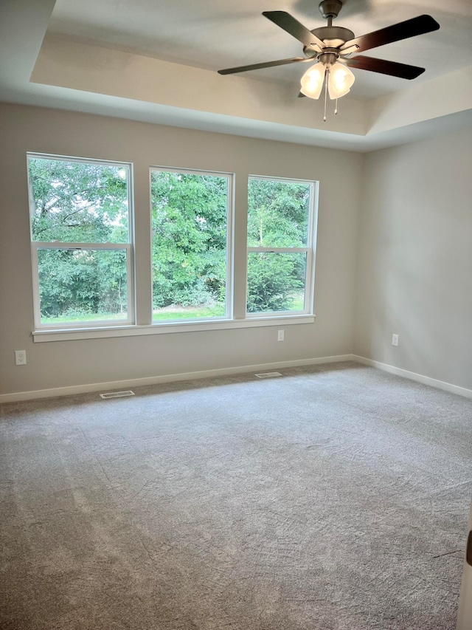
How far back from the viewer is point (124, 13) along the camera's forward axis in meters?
2.61

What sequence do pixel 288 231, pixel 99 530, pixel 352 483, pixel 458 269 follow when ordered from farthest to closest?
pixel 288 231
pixel 458 269
pixel 352 483
pixel 99 530

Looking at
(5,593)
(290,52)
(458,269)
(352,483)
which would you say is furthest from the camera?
(458,269)

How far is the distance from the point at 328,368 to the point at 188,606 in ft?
11.7

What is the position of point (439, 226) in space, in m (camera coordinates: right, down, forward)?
(1.97, -0.85, 4.20)

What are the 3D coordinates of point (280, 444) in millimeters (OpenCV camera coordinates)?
(303, 876, 2951)

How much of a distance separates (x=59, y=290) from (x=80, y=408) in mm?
1056

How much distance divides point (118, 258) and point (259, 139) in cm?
189

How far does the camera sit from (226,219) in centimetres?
447

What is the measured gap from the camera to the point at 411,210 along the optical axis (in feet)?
14.7

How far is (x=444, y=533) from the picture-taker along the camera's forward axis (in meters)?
2.04

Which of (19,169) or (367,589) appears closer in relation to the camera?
(367,589)

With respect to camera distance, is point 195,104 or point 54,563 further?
point 195,104

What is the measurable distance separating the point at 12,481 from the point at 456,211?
412 cm

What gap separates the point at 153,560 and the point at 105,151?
3237 millimetres

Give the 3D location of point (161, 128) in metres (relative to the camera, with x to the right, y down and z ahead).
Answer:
(-0.68, -1.71, 3.97)

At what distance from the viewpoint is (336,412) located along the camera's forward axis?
3.56 meters

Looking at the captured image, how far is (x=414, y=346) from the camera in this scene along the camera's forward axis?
4.51 m

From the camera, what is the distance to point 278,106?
3826 mm

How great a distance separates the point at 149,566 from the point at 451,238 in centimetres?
375

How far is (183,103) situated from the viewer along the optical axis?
343 centimetres

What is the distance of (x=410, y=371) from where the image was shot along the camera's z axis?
15.0ft

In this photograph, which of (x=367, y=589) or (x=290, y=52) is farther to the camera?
(x=290, y=52)
